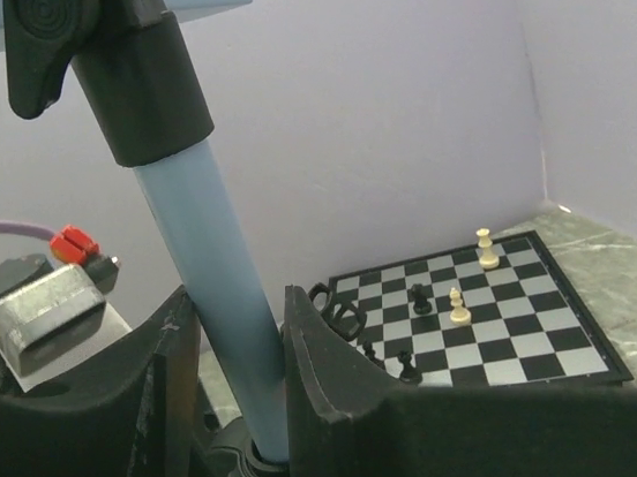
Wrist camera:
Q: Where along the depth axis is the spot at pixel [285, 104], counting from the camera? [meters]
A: 0.733
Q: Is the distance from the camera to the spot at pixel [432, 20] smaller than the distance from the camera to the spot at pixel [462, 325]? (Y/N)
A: N
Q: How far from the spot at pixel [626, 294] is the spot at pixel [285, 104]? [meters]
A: 0.495
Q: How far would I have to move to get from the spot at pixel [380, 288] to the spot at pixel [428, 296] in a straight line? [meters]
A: 0.084
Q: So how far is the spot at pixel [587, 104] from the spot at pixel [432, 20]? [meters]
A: 0.243
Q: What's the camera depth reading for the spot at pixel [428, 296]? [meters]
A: 0.702
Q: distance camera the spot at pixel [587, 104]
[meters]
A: 0.721
